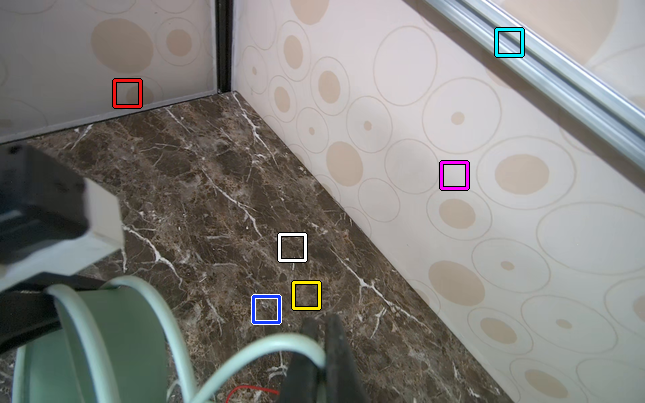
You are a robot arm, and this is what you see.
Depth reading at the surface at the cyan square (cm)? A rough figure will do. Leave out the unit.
24
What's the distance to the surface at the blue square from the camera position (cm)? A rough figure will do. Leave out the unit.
41
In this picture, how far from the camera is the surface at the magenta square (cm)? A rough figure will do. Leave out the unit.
38
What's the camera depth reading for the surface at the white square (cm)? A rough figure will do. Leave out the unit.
48
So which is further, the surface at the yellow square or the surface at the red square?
surface at the red square
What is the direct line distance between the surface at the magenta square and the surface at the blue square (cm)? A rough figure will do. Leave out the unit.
39
